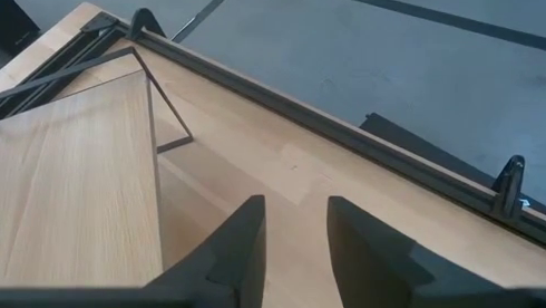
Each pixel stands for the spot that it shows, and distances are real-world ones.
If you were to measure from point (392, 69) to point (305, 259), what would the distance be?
1.376 m

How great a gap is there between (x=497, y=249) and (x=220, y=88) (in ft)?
1.399

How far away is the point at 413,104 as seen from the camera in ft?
4.874

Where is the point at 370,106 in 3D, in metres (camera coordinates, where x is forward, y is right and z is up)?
(1.520, 0.405, 0.196)

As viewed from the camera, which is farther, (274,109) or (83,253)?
(274,109)

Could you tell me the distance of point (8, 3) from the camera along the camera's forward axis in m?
2.142

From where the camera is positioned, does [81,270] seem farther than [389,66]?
No

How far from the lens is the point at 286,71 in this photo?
171.3 centimetres

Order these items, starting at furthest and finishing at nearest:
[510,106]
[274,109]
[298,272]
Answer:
[510,106]
[274,109]
[298,272]

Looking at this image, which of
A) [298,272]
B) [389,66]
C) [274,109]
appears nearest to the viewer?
[298,272]

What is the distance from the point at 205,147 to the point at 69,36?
45.5cm

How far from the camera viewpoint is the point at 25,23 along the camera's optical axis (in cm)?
226.2

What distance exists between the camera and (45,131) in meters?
0.403

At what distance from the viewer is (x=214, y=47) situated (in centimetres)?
191.7

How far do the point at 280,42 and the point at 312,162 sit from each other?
1.471 meters

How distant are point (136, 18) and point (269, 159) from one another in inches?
15.70

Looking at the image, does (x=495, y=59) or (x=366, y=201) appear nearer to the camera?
(x=366, y=201)

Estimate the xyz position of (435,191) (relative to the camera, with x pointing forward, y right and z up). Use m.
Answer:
(0.425, 0.189, -0.044)

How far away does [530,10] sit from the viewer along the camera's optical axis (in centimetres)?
164.5

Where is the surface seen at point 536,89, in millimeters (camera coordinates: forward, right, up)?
(1423, 1023, 248)

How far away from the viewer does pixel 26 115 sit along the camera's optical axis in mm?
422

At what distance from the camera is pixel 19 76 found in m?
0.701

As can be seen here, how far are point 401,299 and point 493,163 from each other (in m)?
1.441
